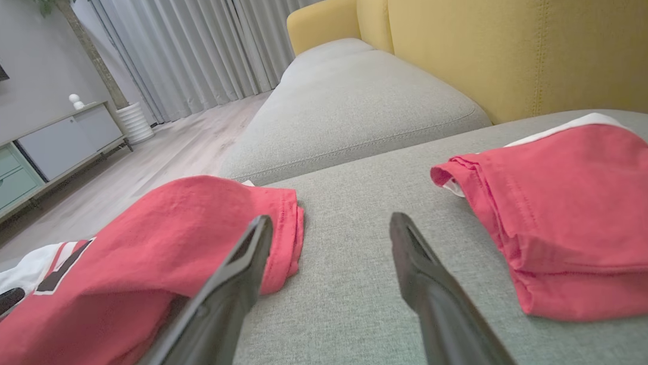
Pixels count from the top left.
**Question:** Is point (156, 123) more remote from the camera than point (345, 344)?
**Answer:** yep

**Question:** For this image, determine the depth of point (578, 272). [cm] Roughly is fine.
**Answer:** 14 centimetres

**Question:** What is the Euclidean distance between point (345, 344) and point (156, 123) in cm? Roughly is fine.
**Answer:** 426 centimetres

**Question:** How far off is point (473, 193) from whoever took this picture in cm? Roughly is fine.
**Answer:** 19 centimetres

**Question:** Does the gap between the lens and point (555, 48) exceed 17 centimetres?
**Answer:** yep

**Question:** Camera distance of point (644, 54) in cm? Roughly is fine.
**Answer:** 40 centimetres

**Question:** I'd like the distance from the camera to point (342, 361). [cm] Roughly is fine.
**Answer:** 15 centimetres

